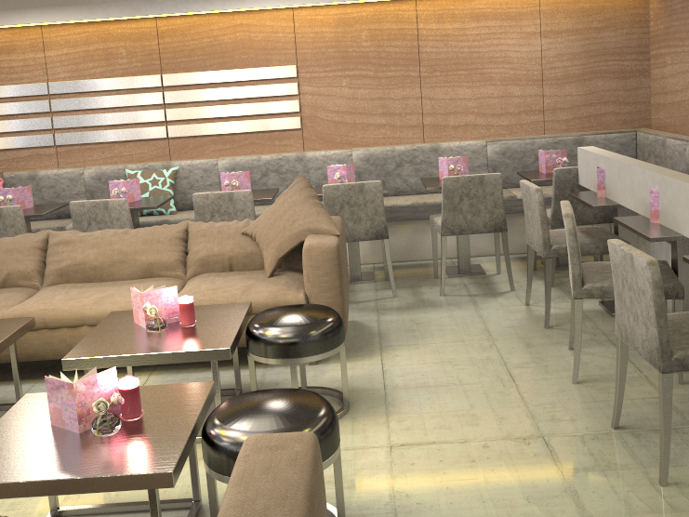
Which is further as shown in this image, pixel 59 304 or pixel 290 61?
pixel 290 61

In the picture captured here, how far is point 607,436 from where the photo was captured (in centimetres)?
317

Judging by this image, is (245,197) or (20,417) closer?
(20,417)

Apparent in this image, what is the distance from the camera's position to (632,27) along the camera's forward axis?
6.30 metres

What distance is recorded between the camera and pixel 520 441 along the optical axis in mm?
3185

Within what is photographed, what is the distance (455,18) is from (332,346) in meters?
3.75

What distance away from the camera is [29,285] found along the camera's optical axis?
4565 millimetres

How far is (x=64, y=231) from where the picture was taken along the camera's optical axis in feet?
15.3

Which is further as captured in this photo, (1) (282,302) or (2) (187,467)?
(1) (282,302)

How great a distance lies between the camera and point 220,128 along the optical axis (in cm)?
651

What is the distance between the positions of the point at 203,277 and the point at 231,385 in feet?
2.32

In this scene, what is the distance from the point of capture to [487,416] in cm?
343

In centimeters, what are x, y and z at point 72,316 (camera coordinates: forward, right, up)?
(409, -133, -28)

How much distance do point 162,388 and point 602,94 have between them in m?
4.78

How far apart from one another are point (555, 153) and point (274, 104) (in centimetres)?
223

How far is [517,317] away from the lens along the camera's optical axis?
185 inches

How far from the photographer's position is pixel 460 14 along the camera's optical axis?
630 centimetres

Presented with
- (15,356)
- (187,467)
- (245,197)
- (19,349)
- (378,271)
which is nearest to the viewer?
(187,467)

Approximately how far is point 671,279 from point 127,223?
324 centimetres

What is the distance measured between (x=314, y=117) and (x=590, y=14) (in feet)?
7.59

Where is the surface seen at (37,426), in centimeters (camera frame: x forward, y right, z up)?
(262, -95, -52)

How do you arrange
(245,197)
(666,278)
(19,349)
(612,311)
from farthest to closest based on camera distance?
(245,197)
(612,311)
(19,349)
(666,278)

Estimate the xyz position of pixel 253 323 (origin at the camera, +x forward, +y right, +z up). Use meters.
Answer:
(3.49, -0.38, -0.27)
